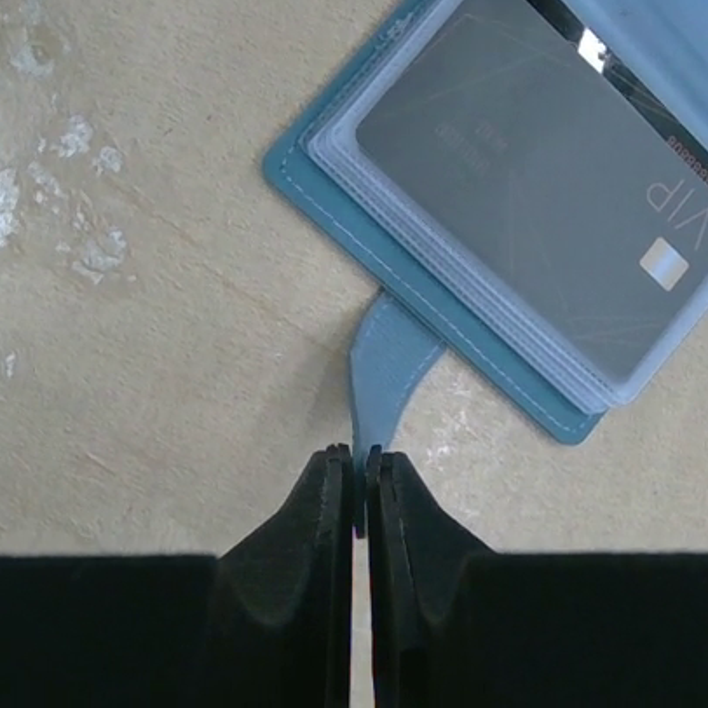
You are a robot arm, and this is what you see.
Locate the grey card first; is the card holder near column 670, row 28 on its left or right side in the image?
right
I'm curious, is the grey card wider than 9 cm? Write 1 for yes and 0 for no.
0
